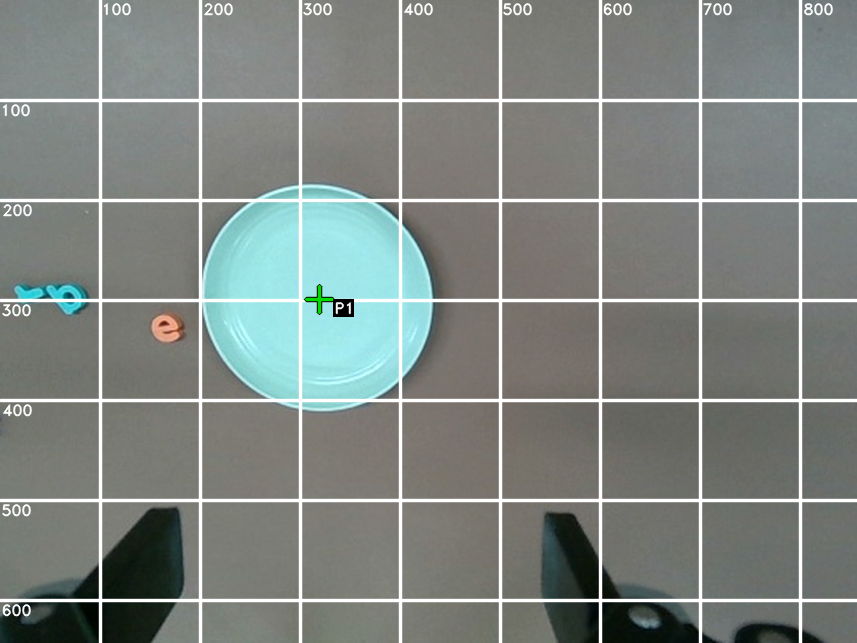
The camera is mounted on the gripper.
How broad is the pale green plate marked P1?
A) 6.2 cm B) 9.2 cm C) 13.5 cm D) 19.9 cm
D
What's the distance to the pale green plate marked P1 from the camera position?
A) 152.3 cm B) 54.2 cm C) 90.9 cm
B
